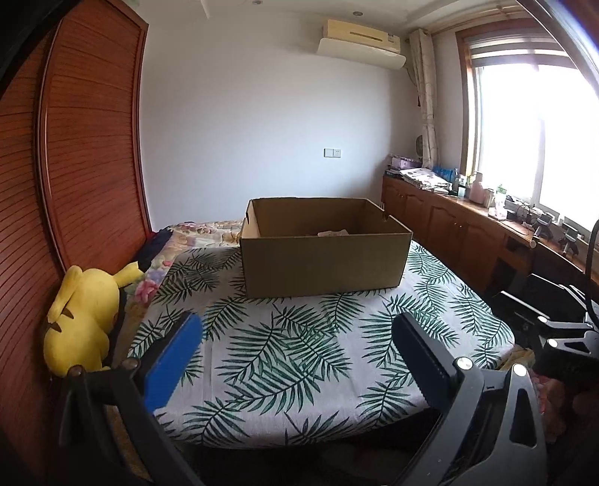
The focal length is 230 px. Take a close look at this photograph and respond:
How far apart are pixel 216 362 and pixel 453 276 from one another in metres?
0.535

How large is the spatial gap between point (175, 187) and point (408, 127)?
2.519m

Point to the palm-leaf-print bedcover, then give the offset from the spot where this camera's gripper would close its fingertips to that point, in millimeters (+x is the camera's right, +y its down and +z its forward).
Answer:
(300,351), offset (3, 111, 172)

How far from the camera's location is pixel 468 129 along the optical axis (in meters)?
1.366

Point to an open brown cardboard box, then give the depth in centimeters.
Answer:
(325, 247), 36.8 centimeters

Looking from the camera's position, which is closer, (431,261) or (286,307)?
(286,307)

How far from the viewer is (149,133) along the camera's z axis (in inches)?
65.84

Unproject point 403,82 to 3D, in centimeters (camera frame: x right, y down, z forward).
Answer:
(113.6, -179.4, 179.9)

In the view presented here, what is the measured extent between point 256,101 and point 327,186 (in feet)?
3.593

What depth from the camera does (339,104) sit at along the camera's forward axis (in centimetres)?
187.9

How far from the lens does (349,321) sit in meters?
0.358

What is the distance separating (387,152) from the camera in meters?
2.155

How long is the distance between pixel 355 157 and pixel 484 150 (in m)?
1.303

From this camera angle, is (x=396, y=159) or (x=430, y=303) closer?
(x=430, y=303)

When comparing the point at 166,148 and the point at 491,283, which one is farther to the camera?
the point at 166,148

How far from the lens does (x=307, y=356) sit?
0.967 feet

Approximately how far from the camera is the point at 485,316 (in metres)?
0.332

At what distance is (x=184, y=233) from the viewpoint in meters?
1.230

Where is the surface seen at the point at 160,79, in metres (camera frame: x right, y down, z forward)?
(-1.301, -1.606, 1.439)
